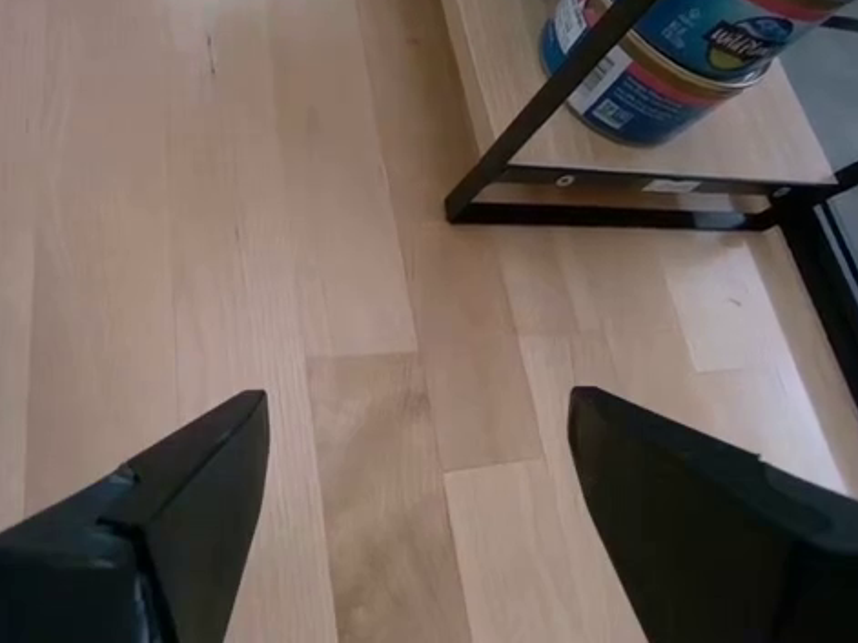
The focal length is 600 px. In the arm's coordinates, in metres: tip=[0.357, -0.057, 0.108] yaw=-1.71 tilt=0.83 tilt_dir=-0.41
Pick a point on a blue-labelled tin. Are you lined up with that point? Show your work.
Blue-labelled tin: pixel (642, 97)
Going straight down, the gripper lands at: (302, 497)
Gap right in the image ≈ 0.113 m
Gap up in the image ≈ 0.145 m
Image right, in the arm's axes = (cos(yaw), sin(yaw)) = (cos(-1.71), sin(-1.71)) = (-0.139, -0.990)
Image up, in the arm's axes = (-sin(yaw), cos(yaw)) = (0.990, -0.139)
Move = gap right × image right + gap up × image up = 0.113 × (-0.139, -0.990) + 0.145 × (0.990, -0.139) = (0.128, -0.132) m
Goal = tip + move = (0.357, -0.057) + (0.128, -0.132) = (0.485, -0.189) m
Distance to move = √(0.128² + (-0.132)²) = 0.184 m
Lined up (within 0.02 m)? 0.184 ≥ 0.02, so no
